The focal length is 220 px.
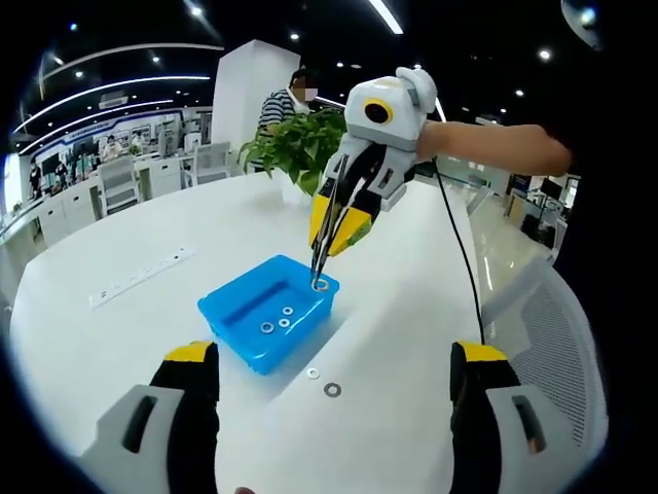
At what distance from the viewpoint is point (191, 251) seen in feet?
1.358

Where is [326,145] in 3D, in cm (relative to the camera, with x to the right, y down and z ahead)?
(-2.2, -29.8, 58.5)

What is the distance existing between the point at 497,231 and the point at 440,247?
14.040 feet

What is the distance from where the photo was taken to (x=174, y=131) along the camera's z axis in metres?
2.158

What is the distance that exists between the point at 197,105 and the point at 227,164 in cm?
361.3

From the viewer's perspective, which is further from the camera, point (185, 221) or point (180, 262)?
point (185, 221)

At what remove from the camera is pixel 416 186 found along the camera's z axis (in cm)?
139.9

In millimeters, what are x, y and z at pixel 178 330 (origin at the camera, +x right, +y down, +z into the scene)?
(-224, 119, 238)

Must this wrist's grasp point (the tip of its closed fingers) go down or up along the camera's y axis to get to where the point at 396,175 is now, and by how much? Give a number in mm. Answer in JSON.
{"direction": "up", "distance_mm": 128}

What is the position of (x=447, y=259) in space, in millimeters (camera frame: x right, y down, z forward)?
(299, 31, 517)

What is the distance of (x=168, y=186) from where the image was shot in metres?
1.855

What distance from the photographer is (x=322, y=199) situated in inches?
7.88

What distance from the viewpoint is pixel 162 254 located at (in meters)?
0.383

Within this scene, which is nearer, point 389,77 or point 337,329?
point 389,77

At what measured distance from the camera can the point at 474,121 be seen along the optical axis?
4.124 meters

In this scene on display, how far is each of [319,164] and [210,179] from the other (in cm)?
211.2

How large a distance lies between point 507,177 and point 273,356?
658.5 cm

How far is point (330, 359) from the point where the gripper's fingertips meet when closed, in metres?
0.159

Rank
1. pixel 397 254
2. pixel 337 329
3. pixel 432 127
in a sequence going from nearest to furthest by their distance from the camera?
1. pixel 432 127
2. pixel 337 329
3. pixel 397 254

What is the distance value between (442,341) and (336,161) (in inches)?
11.68

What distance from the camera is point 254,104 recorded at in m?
2.495

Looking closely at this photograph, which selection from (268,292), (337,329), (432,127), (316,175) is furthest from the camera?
(316,175)

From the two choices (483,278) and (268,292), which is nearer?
(268,292)

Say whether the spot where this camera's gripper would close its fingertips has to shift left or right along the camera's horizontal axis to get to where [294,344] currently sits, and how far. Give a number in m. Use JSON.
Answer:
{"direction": "left", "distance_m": 0.053}

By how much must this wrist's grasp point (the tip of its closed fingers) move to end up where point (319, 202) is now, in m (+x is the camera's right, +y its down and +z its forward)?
(-0.017, -0.101, 0.084)

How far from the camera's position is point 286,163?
58.0cm

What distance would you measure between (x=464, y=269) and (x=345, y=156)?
1.463ft
